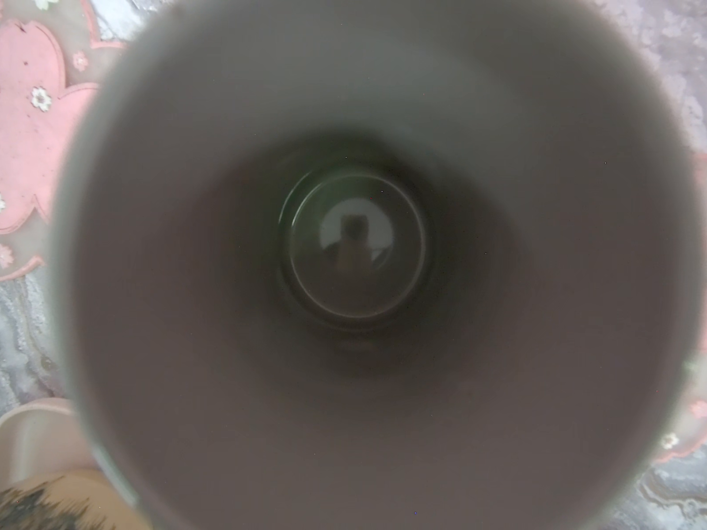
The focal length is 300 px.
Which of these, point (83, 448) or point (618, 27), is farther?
point (83, 448)

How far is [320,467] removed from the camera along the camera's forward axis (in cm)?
7.0

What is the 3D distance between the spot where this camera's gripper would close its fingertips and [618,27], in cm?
20.7

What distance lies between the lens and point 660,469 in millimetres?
177

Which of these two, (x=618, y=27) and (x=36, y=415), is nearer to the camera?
(x=618, y=27)

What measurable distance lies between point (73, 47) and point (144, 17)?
3.9 cm

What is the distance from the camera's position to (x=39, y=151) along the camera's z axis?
15.0 cm

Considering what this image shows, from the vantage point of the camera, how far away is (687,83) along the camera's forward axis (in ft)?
0.476

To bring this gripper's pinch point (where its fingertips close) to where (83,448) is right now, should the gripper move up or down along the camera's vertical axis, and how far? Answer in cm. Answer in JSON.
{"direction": "down", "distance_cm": 5.1}

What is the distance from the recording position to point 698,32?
142 mm

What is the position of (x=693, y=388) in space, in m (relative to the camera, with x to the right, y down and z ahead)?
(0.187, 0.064, 0.168)

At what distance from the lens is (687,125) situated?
148 millimetres

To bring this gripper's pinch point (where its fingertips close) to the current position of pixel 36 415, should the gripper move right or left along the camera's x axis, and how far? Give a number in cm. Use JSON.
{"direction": "left", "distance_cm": 17.7}

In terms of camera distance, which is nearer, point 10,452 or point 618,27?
point 618,27

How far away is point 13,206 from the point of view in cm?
15.4

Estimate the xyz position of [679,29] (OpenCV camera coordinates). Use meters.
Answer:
(0.156, -0.106, 0.142)

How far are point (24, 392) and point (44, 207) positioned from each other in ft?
0.338

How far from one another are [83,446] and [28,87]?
184mm

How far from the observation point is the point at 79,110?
0.147 meters

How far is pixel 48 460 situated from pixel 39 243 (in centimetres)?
12.0

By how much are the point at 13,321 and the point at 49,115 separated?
10.9 cm

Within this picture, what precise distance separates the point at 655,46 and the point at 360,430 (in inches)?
8.29

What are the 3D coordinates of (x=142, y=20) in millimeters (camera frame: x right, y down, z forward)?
(-103, -112, 142)

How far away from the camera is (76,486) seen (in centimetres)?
14.6

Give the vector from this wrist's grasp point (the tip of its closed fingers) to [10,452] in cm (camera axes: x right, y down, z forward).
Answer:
(-19.4, 5.1, 7.4)
